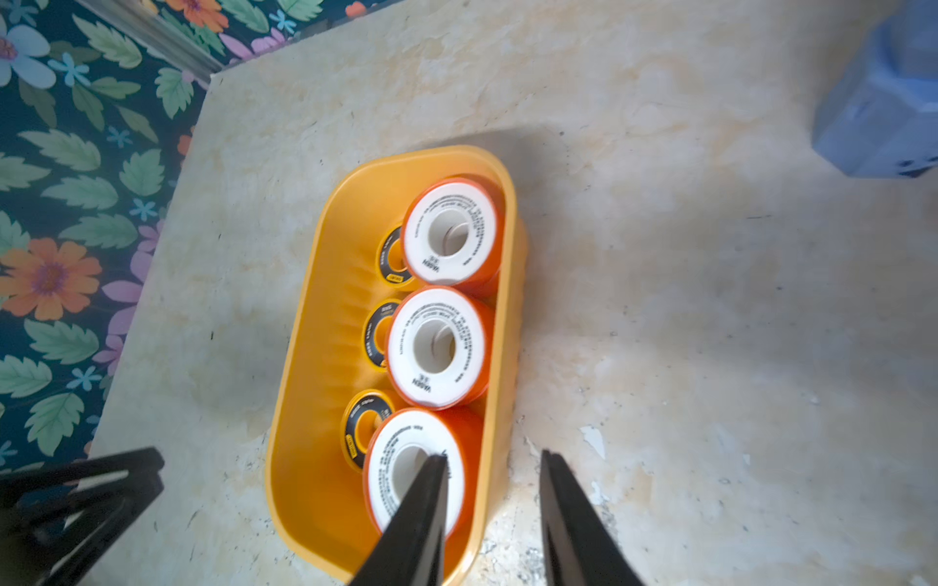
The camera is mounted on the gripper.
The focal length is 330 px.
### Which way is the white roll near [451, 224] from the gripper, left or right?
left

### Which way is the shallow yellow-orange plastic storage box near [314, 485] from the gripper, left or right?
left

### Which way is the white-faced orange roll near [437, 355] from the gripper, left or right?
left

### how far forward must the claw go to be level with the white-faced orange roll near [437, 355]
A rough figure will do.
111 mm

### What's the approach distance from the fingertips to the white roll near [451, 224]? A rough figure will do.
162 mm

### What's the forward offset of the shallow yellow-orange plastic storage box from the fingertips along the tool axis? A rough figure will do.
83 mm

### up or down in the cam view to aim at the white roll near [451, 224]
up

